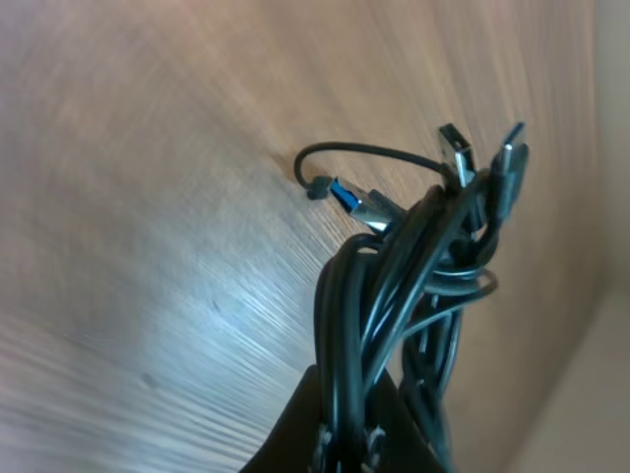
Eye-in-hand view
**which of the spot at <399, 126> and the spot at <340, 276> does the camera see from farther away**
The spot at <399, 126>.

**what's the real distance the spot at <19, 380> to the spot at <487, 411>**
51.9cm.

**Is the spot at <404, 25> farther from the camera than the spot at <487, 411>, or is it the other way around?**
The spot at <487, 411>.

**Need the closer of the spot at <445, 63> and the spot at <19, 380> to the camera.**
The spot at <19, 380>.

